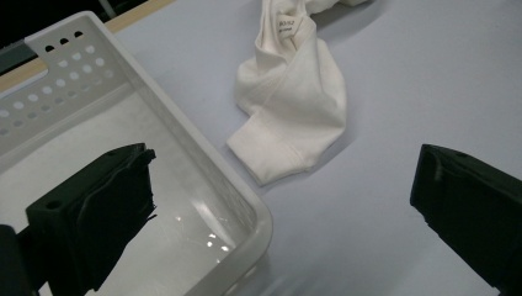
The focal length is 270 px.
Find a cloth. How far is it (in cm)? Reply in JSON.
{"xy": [291, 89], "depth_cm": 20.8}
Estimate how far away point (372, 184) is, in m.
0.200
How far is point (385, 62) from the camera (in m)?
0.268
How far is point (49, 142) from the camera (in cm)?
28.0
